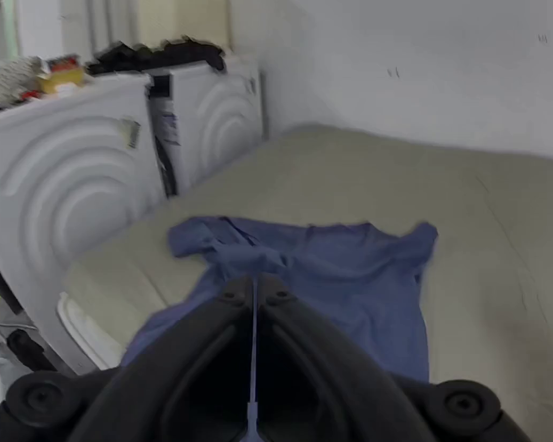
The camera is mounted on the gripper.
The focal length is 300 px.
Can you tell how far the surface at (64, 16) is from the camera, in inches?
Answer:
41.3 in
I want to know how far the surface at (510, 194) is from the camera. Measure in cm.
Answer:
68.5 cm
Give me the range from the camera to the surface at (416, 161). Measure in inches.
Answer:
35.9 in
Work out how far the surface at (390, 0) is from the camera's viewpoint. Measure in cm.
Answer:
93.2 cm
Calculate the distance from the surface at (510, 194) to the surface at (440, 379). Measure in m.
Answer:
0.605 m
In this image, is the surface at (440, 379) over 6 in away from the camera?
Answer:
yes
